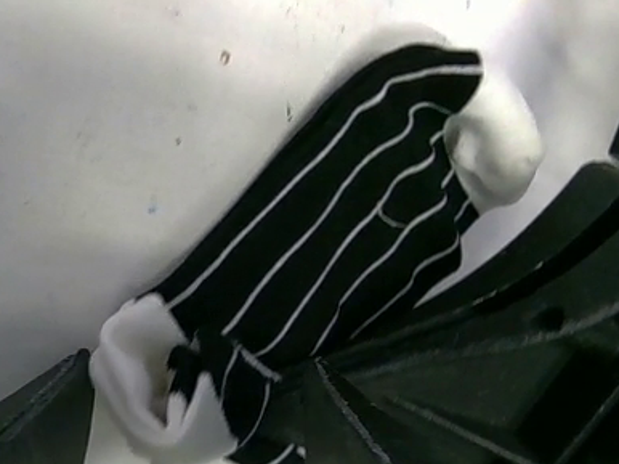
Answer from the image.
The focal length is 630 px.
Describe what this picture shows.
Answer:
A black striped cloth item with white ends lies on a pale, slightly speckled surface, with dark gripper parts along the bottom and right.
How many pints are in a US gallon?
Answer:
Eight pints.
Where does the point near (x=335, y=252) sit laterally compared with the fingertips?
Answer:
Right by 1.5 inches
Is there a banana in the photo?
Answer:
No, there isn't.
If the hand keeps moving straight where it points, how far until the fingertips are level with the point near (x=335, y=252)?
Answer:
1.8 inches
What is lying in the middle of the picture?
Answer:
It is a piece of black fabric with thin white stripes and white ends, possibly a sock.
